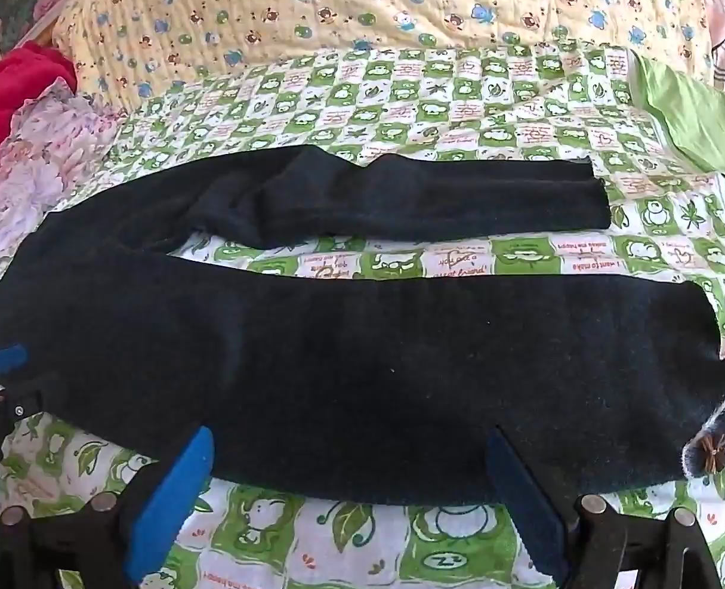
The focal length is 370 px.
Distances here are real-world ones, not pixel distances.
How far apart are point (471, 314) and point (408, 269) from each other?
57 mm

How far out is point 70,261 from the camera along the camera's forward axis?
29.2 centimetres

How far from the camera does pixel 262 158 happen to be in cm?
33.9

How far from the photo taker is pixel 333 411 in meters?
0.150

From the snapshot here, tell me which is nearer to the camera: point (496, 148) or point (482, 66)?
point (496, 148)

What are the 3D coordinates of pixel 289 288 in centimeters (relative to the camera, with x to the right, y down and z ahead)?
(-4.3, -0.4, 21.7)

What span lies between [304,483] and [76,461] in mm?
152

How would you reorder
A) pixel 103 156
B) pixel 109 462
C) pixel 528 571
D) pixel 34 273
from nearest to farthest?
pixel 528 571, pixel 109 462, pixel 34 273, pixel 103 156

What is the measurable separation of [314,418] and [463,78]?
0.458 metres

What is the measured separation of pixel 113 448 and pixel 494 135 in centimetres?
39.8

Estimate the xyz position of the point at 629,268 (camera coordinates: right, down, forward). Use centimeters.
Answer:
(15.7, -1.9, 17.4)

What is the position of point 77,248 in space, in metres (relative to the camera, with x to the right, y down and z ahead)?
(-0.310, -0.058, 0.312)

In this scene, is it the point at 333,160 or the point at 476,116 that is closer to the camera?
the point at 333,160

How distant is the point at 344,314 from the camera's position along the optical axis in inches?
7.41

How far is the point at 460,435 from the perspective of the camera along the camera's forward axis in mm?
127

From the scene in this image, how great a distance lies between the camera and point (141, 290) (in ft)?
0.769

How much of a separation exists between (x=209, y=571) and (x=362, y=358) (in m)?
0.120

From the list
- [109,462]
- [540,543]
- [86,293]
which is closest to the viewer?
[540,543]

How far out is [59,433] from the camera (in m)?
0.166

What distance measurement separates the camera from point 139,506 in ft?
0.201

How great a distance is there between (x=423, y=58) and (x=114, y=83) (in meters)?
0.597

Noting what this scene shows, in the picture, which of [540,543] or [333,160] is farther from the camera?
[333,160]

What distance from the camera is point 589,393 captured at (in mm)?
123
